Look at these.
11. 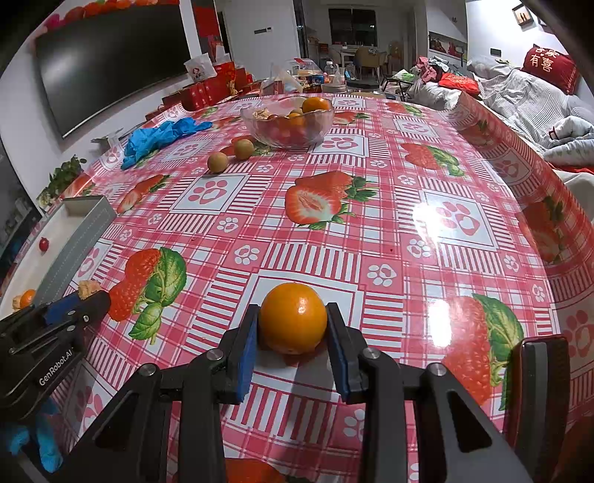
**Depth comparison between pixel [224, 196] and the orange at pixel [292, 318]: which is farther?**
Pixel [224, 196].

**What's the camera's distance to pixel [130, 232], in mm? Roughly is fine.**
206 millimetres.

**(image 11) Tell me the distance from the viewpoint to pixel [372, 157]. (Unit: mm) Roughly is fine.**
241 millimetres.

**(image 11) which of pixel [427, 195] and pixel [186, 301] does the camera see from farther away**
Pixel [427, 195].

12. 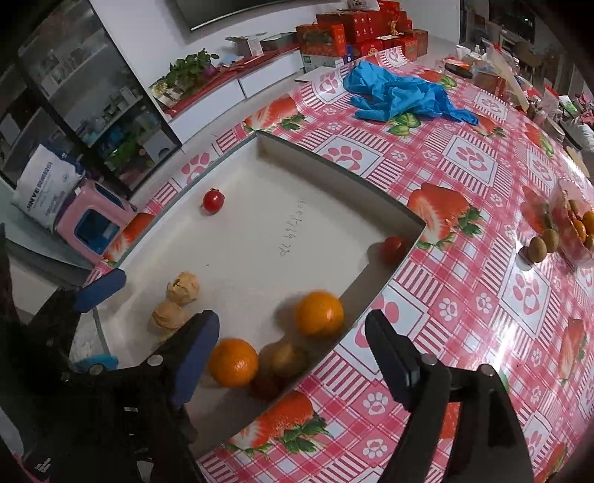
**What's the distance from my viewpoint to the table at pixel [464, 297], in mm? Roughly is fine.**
150 millimetres.

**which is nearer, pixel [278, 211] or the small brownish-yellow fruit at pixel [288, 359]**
The small brownish-yellow fruit at pixel [288, 359].

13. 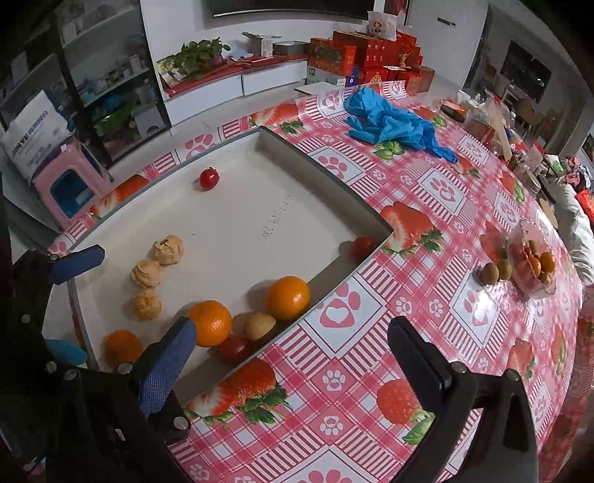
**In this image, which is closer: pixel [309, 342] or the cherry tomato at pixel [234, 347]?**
The cherry tomato at pixel [234, 347].

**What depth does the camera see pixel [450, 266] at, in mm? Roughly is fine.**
216 millimetres.

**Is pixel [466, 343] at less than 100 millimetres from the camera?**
No.

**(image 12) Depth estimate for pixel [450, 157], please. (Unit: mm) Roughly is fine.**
210 millimetres.

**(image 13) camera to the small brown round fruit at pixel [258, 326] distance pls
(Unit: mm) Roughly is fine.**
159 millimetres.

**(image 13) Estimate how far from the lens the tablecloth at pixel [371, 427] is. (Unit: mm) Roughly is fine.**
143 millimetres.

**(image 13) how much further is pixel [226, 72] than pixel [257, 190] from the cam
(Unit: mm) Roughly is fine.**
848 millimetres.

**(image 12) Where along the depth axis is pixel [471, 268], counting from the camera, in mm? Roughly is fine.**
157 millimetres.

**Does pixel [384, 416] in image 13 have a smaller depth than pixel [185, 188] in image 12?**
Yes.

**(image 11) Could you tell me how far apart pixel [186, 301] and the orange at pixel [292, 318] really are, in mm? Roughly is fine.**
87 millimetres.

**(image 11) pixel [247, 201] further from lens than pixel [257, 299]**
Yes.

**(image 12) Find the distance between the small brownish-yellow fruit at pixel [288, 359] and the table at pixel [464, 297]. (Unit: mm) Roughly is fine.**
153 millimetres.

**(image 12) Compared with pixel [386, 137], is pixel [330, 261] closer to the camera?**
Yes.

